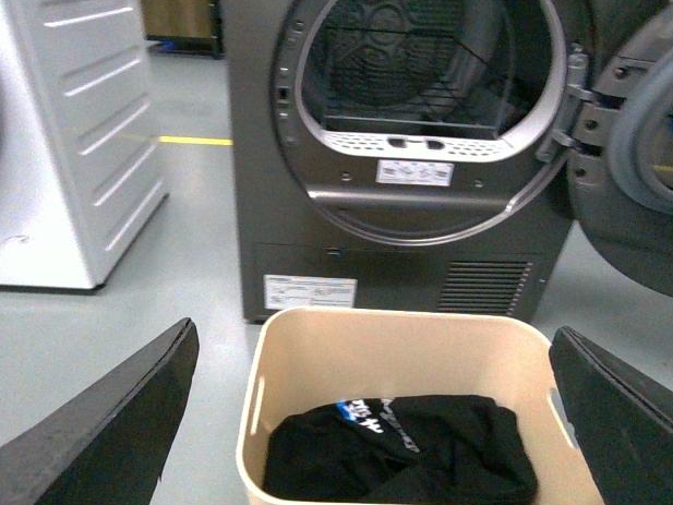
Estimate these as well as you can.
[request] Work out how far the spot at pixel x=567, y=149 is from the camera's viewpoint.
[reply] In camera coordinates, the spot at pixel x=567, y=149 has a depth of 27.6 inches.
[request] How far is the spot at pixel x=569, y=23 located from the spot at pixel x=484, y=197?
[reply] Taking depth into account, the spot at pixel x=569, y=23 and the spot at pixel x=484, y=197 are 10.9 inches apart.
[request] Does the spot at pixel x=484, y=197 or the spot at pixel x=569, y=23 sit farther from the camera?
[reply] Comparing the spot at pixel x=569, y=23 and the spot at pixel x=484, y=197, the more distant object is the spot at pixel x=484, y=197.
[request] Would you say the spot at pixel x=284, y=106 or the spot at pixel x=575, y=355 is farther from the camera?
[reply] Checking the spot at pixel x=284, y=106 against the spot at pixel x=575, y=355, the farther from the camera turns out to be the spot at pixel x=284, y=106.
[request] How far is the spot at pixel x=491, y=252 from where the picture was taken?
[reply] Seen from the camera, the spot at pixel x=491, y=252 lies at a depth of 31.4 inches.
